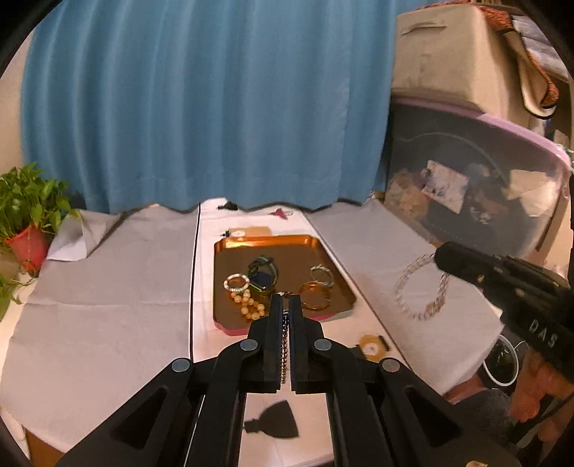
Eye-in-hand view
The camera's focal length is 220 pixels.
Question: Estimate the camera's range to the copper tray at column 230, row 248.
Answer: Approximately 511 millimeters

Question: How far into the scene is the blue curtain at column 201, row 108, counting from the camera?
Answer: Approximately 494 millimeters

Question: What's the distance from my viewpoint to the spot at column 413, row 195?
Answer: Approximately 644 millimeters

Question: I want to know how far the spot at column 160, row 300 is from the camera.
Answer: Approximately 352 millimeters

